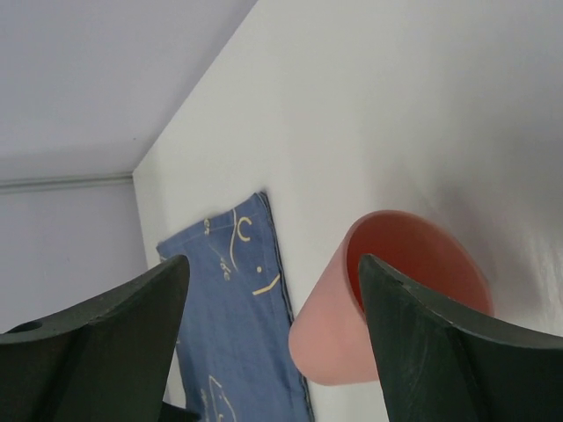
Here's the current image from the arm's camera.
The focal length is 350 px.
the dark blue cloth placemat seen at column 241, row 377 distance from fingertips (mm) ... 406
the pink cup distance from fingertips (mm) ... 53
